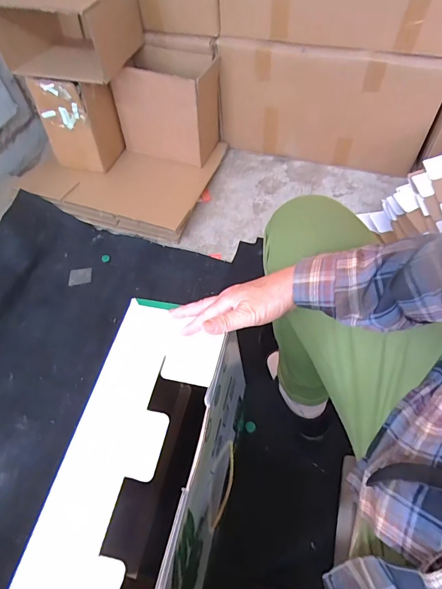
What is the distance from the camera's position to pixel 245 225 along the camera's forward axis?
103.6 centimetres

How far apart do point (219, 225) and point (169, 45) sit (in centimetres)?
50.0

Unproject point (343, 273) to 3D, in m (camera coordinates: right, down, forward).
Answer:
(0.128, -0.022, 0.385)

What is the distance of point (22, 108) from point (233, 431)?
45.69 inches

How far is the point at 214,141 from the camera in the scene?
1161mm

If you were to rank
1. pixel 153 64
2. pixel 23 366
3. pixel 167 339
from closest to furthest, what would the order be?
pixel 167 339
pixel 23 366
pixel 153 64

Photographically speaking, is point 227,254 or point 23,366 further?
point 227,254

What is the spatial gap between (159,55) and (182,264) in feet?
1.943

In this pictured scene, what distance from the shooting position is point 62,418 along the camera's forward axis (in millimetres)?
774

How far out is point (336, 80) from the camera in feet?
3.104

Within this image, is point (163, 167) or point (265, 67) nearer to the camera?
point (265, 67)

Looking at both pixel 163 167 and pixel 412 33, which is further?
pixel 163 167

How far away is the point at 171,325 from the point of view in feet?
1.577

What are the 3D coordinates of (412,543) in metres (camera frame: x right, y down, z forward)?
(0.154, 0.199, 0.298)

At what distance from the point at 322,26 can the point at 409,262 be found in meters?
0.900

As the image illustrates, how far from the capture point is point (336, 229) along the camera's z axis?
44.9 cm

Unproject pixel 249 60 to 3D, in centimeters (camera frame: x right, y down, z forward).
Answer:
(7.3, -59.9, 94.2)

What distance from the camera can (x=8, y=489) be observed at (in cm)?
71.2

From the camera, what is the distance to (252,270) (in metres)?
0.972

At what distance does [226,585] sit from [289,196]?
91.0 centimetres

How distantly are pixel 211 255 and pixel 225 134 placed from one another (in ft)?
1.512

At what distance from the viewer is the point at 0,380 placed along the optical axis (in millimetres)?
819

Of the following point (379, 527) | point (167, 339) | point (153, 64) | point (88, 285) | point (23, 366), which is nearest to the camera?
point (379, 527)
